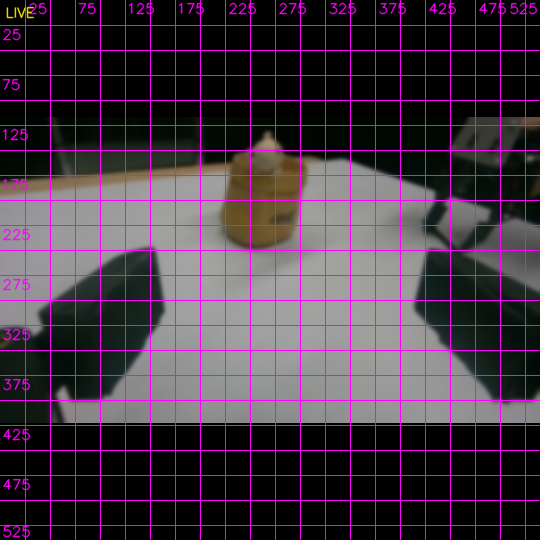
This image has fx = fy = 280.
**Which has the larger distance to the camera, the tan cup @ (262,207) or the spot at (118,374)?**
the tan cup @ (262,207)

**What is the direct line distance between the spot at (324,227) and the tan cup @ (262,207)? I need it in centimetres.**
12.2 cm

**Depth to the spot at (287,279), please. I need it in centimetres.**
25.2 cm

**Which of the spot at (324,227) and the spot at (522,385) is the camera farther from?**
the spot at (324,227)

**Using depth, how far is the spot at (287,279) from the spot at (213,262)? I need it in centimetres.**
7.0 cm

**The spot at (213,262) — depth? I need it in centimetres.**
25.7 cm

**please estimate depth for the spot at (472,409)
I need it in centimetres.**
16.8 cm

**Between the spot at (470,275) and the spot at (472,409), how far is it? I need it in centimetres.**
14.7 cm

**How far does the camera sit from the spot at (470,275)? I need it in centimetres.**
7.1 cm

